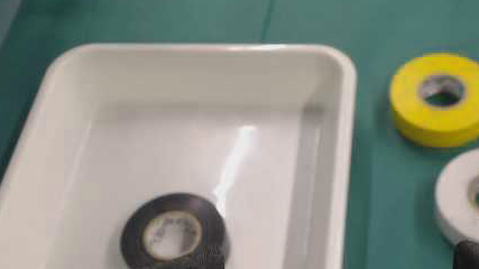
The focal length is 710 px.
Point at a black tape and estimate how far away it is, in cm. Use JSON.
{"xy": [200, 225], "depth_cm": 45.8}
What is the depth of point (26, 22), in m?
0.61
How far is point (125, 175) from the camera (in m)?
0.51
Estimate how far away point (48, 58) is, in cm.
58.7
